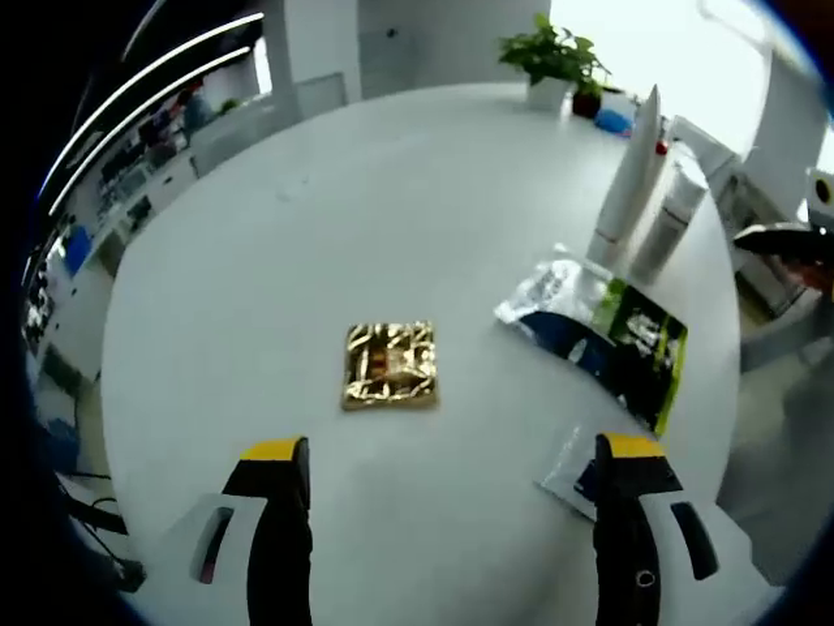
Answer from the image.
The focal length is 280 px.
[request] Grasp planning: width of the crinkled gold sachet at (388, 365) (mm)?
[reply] I'd say 61 millimeters.
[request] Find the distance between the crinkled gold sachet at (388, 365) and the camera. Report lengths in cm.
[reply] The crinkled gold sachet at (388, 365) sits about 17.7 centimeters away.
